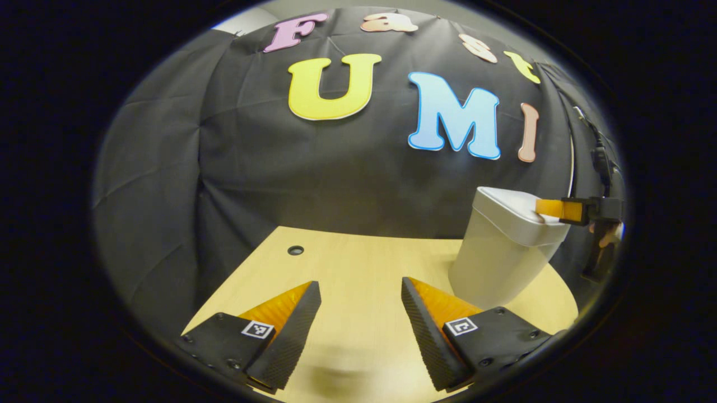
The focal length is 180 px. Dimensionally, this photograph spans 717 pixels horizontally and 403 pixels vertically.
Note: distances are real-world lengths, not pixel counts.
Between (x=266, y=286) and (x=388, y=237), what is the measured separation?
1.524ft

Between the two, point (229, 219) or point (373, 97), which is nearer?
point (373, 97)

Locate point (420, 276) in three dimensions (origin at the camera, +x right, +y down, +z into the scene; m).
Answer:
(0.184, 0.235, 0.473)

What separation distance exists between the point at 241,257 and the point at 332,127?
0.84 meters

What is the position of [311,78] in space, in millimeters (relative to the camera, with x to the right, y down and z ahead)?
(-164, -506, 452)

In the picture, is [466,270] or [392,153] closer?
[466,270]

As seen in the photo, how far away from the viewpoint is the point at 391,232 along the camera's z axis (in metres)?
0.65

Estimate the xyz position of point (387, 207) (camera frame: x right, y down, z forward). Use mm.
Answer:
(100, 6, 612)

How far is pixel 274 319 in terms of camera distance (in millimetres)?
78

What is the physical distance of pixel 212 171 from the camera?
617 millimetres

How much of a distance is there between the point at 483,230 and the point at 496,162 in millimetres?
383

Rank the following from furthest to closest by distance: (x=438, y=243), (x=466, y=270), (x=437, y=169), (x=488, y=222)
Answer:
(x=438, y=243) → (x=437, y=169) → (x=466, y=270) → (x=488, y=222)

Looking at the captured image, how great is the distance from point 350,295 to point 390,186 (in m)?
0.40

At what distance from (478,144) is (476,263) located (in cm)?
44.8

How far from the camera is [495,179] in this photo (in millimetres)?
521

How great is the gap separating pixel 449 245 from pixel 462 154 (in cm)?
39.3

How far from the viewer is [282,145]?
1.822 feet

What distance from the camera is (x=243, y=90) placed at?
0.47 m

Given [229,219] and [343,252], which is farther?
[229,219]

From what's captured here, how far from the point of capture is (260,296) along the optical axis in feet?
1.15

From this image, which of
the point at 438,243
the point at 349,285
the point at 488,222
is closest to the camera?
the point at 488,222

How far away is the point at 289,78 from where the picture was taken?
0.45 metres

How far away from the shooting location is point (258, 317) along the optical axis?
0.251ft
